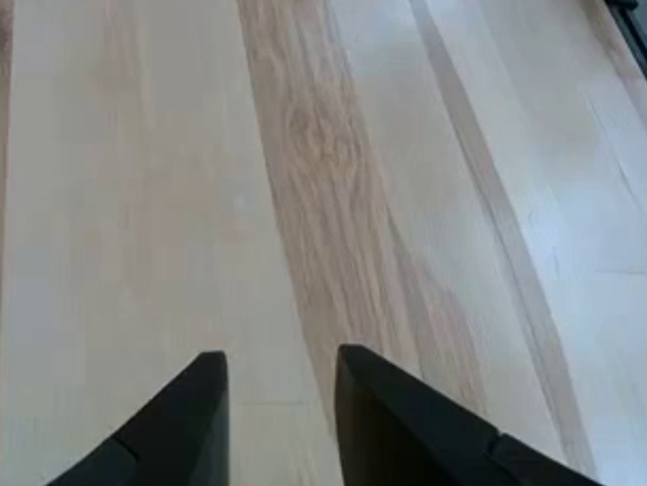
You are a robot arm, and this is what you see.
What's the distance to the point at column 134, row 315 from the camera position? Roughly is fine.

The depth is 19 cm.

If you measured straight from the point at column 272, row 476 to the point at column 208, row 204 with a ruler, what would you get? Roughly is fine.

I get 9 cm.

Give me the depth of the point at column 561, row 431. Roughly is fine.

The depth is 25 cm.

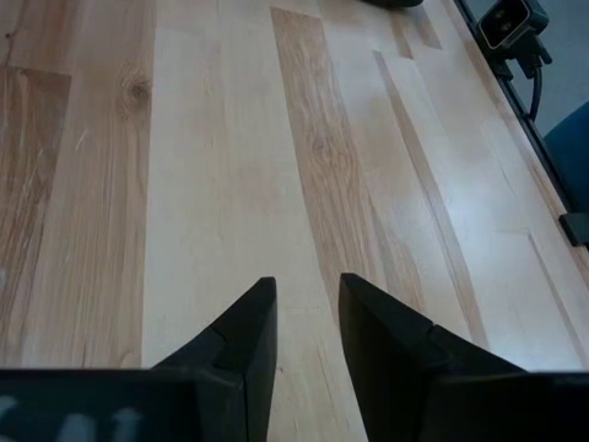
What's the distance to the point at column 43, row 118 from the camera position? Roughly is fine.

The depth is 20 cm.

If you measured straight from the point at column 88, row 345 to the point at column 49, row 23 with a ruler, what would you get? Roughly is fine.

I get 20 cm.

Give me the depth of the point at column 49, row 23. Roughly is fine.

The depth is 23 cm.

